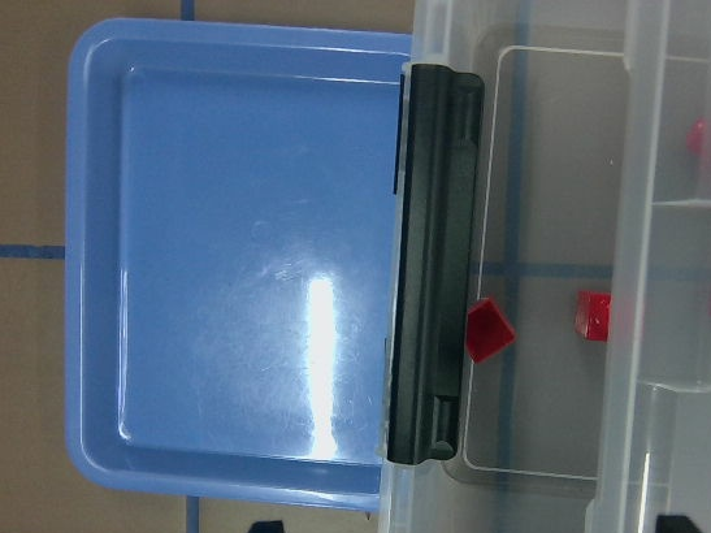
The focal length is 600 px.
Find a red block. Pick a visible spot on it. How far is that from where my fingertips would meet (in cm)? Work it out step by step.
Where the fingertips would meet: at (466, 530), depth ≈ 16.0 cm
Red block: at (593, 304), depth ≈ 39.3 cm
Ahead = object depth - fingertip depth = 39.3 - 16.0 = 23.3 cm
Right of the fingertips ≈ 10.1 cm
Down from the fingertips ≈ -6.4 cm
Straight-line distance = sqrt(ahead^2 + right^2 + down^2) = sqrt(23.3^2 + 10.1^2 + (-6.4)^2) = 26.2 cm
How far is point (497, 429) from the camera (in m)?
0.45
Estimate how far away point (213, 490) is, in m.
0.44
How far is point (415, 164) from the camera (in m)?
0.26
